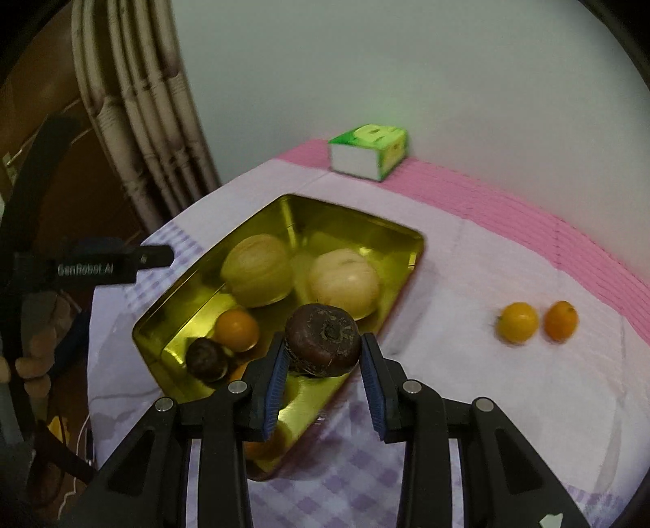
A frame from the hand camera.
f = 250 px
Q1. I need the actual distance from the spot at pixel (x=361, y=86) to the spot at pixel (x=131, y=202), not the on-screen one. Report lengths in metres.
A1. 0.975 m

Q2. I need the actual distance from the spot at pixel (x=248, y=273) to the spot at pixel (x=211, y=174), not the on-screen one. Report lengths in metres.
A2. 1.042 m

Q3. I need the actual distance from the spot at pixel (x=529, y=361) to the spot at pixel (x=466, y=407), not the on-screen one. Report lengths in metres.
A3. 0.168 m

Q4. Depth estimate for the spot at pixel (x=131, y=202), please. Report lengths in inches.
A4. 31.2 in

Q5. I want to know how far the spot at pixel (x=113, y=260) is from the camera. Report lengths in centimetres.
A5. 9.9 cm

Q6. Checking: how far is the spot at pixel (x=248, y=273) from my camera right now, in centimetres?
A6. 19.2 cm

